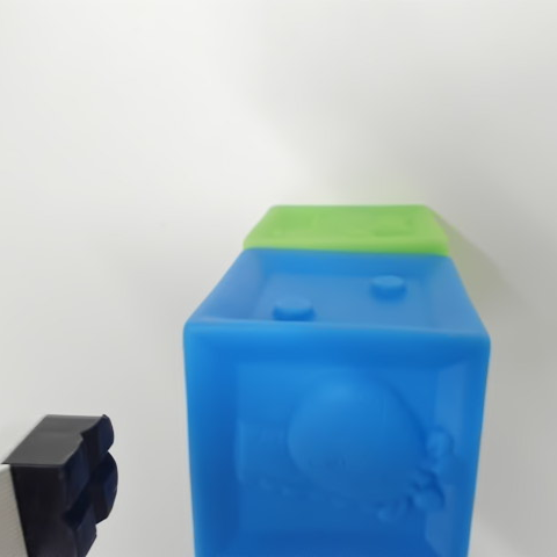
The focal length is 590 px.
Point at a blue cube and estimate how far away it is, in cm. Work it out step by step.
Position in the image: (335, 366)
Endpoints: (188, 403), (483, 403)
Apparent size = 483 − 188 = 295 px
Real size ≈ 5.4 cm
Distance from the camera = focal length × real size / apparent size = 590 × 5.4 / 295 = 10.8 cm
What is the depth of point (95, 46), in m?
0.183
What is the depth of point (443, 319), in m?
0.111
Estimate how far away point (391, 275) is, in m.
0.134
